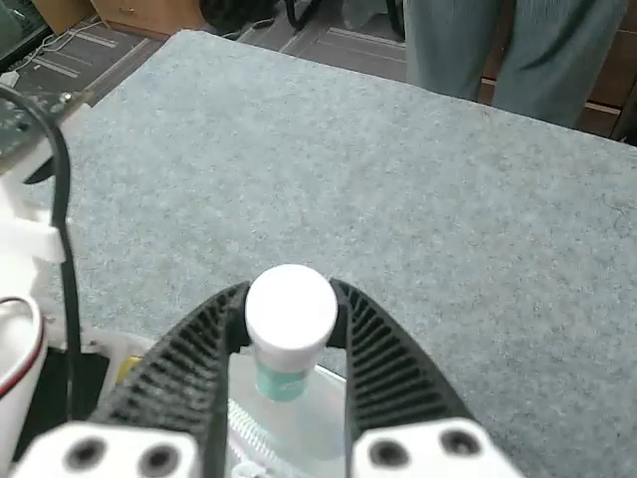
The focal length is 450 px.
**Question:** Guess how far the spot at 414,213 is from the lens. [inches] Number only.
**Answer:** 16

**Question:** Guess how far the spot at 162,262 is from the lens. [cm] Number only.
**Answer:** 44

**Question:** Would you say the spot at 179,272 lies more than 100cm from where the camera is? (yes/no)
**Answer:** No.

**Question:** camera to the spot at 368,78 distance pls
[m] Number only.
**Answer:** 0.54

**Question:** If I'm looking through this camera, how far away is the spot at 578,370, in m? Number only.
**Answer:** 0.31

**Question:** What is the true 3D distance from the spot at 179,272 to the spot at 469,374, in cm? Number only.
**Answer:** 27

